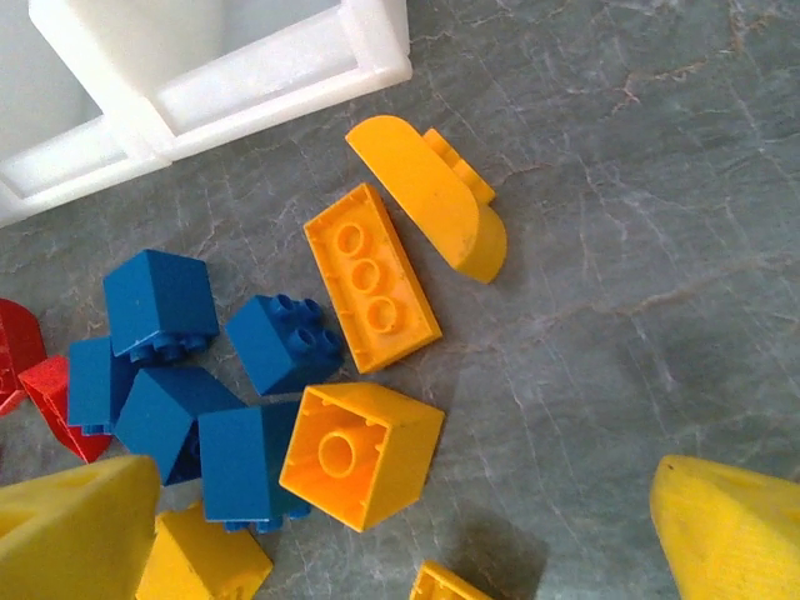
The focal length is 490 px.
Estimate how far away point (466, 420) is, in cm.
16.8
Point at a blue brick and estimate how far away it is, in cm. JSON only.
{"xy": [284, 346], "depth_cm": 16.9}
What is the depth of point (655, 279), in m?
0.147
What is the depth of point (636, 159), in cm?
15.3
